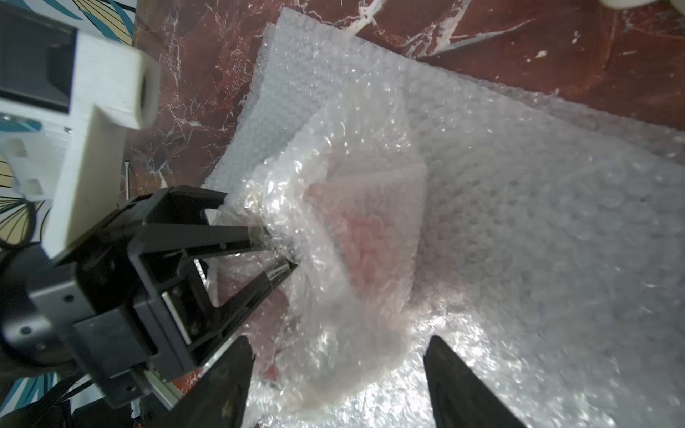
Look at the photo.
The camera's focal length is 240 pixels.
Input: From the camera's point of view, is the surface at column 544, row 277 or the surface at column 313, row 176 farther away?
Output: The surface at column 544, row 277
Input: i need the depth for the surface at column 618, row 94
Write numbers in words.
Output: Twelve centimetres
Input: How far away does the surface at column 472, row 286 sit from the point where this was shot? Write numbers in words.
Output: Fifteen centimetres
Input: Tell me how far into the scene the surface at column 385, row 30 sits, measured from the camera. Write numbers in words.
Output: Twenty centimetres
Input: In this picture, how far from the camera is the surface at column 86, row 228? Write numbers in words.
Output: Eleven centimetres
